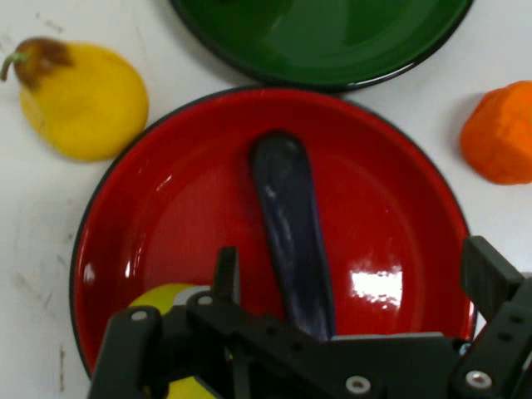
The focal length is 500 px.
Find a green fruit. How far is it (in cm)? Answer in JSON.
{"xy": [167, 295], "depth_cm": 25.9}
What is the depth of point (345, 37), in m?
0.34
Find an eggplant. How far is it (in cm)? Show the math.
Pixel: (290, 233)
Edge pixels: (269, 243), (320, 231)
Span in pixels = √((320 − 269)² + (243 − 231)²) = 52 px
Physical span ≈ 3.1 cm
Depth = focal length × physical span ÷ span in pixels = 500 × 3.1 ÷ 52 = 29.8 cm
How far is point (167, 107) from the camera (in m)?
0.34
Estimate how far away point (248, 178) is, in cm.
32.9
